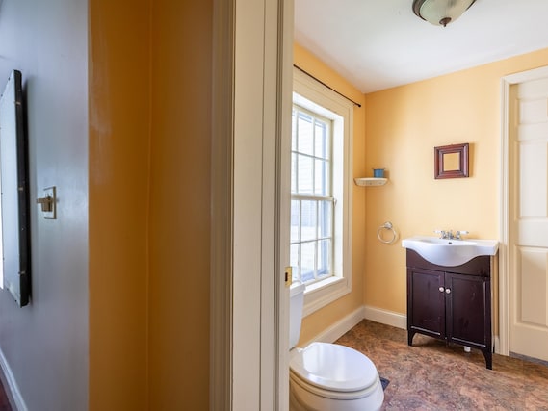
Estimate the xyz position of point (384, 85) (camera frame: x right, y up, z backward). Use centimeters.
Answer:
(104, 113, -257)

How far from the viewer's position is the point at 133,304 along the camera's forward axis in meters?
0.79

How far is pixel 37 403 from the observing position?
1223 mm

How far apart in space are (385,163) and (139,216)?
2402 millimetres

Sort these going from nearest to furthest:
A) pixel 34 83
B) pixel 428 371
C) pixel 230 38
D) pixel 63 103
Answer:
pixel 230 38, pixel 63 103, pixel 34 83, pixel 428 371

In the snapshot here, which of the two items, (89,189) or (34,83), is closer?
(89,189)

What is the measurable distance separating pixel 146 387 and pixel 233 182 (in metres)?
0.68

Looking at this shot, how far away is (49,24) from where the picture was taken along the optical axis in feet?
3.41

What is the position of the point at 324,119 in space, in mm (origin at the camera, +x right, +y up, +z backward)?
(442, 751, -2424)

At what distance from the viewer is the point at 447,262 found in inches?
77.5

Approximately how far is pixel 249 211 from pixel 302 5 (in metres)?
1.53

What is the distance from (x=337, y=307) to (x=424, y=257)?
824mm

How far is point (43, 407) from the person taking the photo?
1.13m

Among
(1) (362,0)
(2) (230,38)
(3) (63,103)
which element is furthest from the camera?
(1) (362,0)

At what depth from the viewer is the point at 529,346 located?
2.00 metres

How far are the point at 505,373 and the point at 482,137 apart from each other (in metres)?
1.73

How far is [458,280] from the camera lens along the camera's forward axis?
77.3 inches

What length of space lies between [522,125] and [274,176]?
240 centimetres

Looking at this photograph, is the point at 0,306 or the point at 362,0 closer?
the point at 362,0

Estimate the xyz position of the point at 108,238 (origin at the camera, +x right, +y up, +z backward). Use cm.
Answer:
(-43, -8, -74)

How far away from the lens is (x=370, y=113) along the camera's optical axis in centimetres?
275

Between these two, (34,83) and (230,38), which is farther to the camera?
(34,83)

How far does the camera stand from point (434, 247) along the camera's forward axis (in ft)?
6.57
